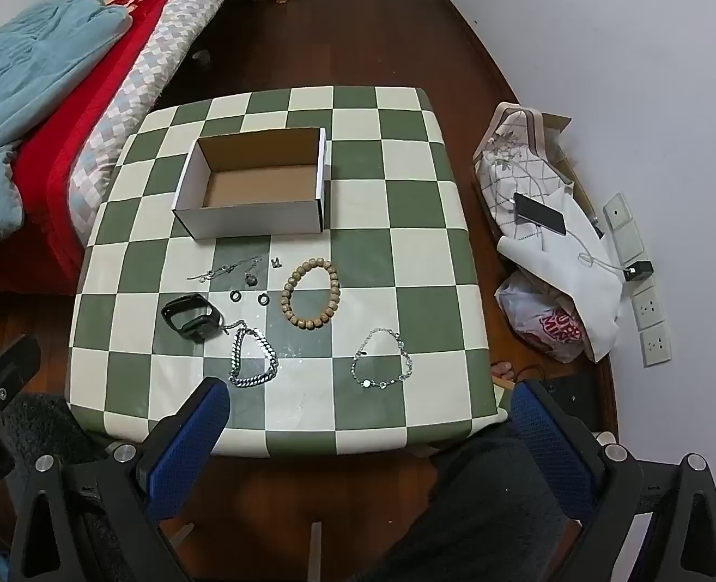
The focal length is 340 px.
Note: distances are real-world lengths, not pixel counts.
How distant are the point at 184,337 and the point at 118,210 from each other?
0.25 metres

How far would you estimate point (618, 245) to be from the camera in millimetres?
651

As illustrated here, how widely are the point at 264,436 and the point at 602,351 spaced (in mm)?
716

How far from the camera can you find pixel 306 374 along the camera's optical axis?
1.122 ft

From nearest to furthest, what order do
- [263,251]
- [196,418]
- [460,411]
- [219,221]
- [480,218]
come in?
[196,418] → [460,411] → [219,221] → [263,251] → [480,218]

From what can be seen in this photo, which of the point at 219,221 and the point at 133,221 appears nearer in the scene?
the point at 219,221

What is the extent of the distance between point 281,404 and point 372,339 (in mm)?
119

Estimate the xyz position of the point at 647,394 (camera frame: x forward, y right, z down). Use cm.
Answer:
(54.6, 68.0, 25.2)

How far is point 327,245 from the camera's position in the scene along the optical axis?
39.5cm

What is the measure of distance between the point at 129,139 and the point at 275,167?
32.1cm

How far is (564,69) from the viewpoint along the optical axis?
72.1cm

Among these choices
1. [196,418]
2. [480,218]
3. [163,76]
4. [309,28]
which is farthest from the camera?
[309,28]

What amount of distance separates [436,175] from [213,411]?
426 millimetres

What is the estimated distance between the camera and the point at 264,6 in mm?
1447

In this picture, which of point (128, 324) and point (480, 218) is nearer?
point (128, 324)

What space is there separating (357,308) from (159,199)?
327 mm

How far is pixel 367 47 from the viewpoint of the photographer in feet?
4.07

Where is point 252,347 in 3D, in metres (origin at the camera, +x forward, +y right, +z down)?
(0.350, -0.115, 0.062)

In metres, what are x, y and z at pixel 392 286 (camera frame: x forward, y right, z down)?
(0.380, 0.039, -0.005)

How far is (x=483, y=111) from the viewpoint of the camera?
43.87 inches

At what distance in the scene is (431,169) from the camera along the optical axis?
0.44 m

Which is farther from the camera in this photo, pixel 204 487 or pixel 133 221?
pixel 204 487

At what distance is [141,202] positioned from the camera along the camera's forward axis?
1.353 feet
